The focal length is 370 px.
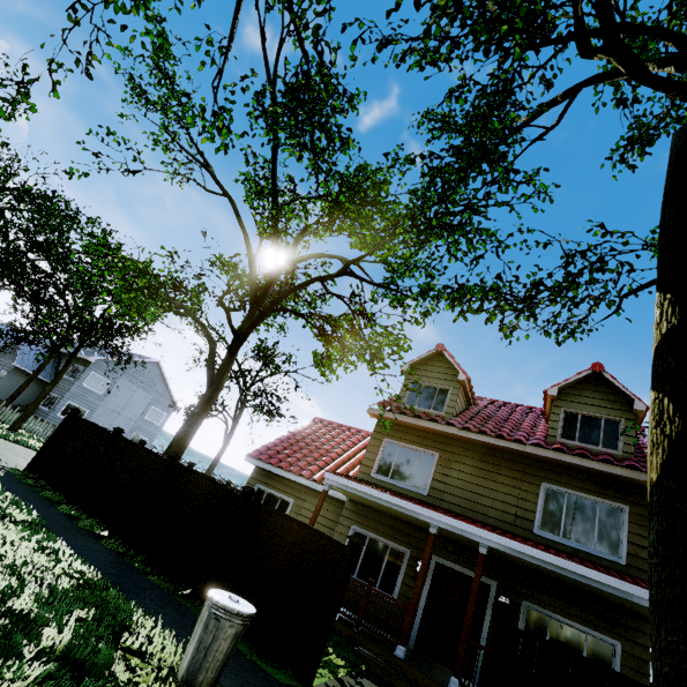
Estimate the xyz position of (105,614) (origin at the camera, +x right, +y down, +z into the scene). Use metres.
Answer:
(-3.19, 3.65, 5.04)

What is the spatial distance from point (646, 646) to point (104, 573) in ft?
36.7

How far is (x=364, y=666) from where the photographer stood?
7547 millimetres

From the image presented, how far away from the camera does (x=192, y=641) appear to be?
450cm

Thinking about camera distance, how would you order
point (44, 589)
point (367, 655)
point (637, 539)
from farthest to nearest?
point (637, 539) → point (367, 655) → point (44, 589)

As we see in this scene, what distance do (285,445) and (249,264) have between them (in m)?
8.42

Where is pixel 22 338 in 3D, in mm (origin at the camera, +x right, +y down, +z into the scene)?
(-16691, -270, 19594)

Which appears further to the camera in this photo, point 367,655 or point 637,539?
point 637,539

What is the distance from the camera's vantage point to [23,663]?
3.66m

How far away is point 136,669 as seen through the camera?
4384mm

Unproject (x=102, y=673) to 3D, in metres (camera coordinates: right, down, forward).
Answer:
(-2.52, 3.46, 3.93)

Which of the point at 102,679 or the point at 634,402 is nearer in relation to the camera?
the point at 102,679

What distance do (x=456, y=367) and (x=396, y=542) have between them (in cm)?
606

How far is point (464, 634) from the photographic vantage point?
25.6 ft

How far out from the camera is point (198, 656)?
436 cm

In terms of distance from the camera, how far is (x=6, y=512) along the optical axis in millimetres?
7511

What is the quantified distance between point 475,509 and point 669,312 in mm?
9077

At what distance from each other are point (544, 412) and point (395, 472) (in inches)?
226

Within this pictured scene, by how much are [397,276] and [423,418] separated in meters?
13.2

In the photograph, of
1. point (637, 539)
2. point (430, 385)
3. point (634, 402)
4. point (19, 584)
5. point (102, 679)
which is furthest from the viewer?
point (430, 385)

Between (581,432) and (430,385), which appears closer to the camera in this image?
(581,432)

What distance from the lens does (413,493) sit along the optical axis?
11.6 meters

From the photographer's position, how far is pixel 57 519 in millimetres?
8740
